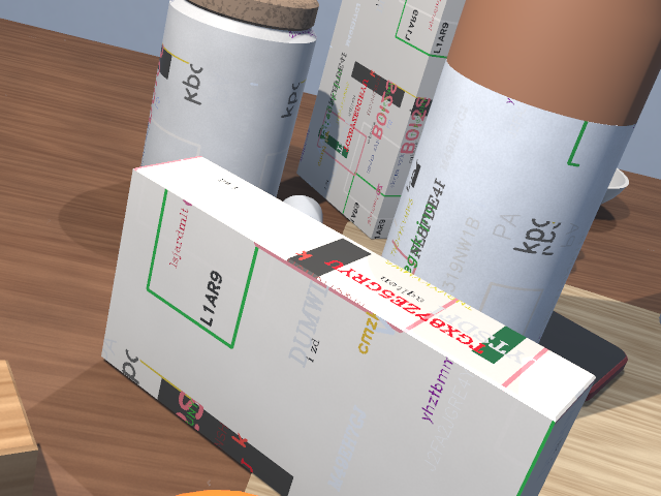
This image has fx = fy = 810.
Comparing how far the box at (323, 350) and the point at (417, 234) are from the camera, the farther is the point at (417, 234).
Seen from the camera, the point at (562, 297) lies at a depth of 20.4 in.
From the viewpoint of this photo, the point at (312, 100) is 30.5 in away.
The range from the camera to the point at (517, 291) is 12.3 in.
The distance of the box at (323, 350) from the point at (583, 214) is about 4.5 in.
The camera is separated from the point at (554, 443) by 9.7 in.
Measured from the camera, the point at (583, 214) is 12.1 in away.
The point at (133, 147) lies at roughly 21.9 in from the camera.
